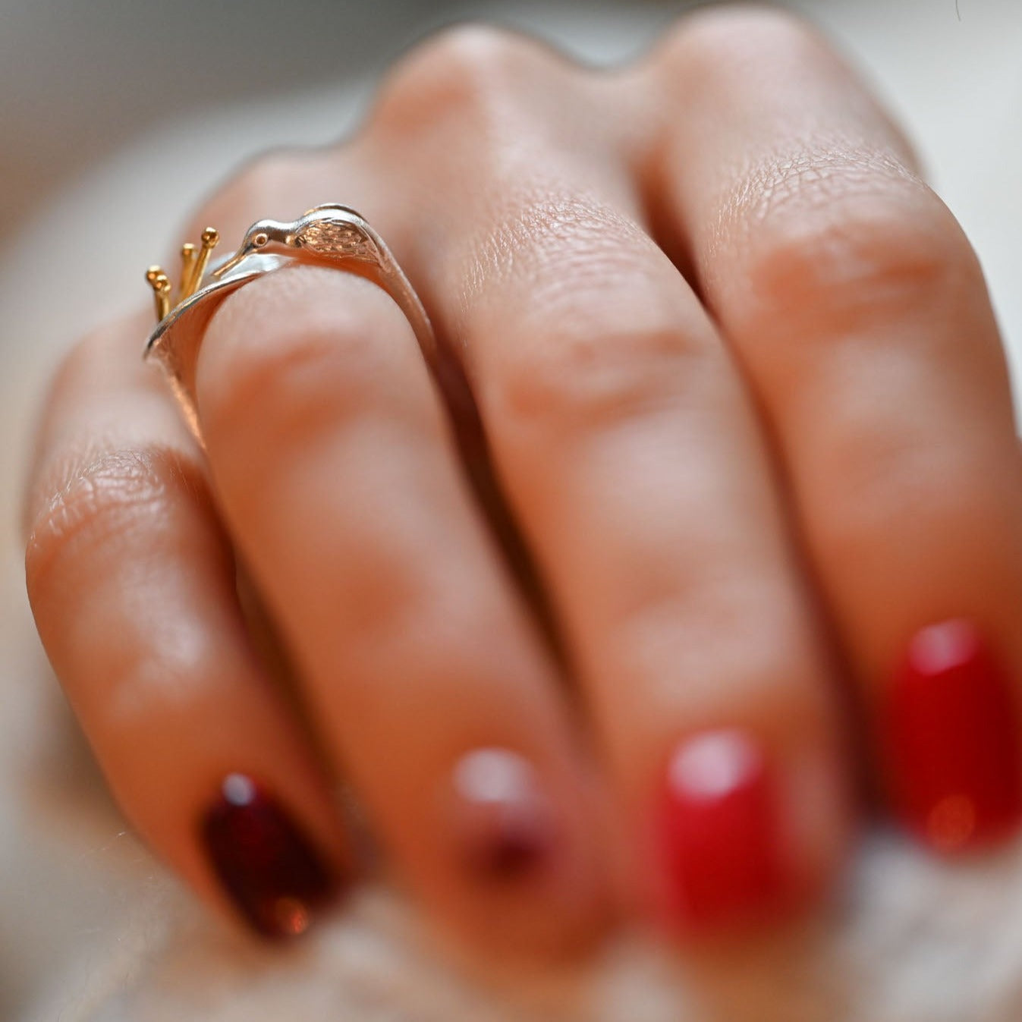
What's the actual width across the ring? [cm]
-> 1.9cm
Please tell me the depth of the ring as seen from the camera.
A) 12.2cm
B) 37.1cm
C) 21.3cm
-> A
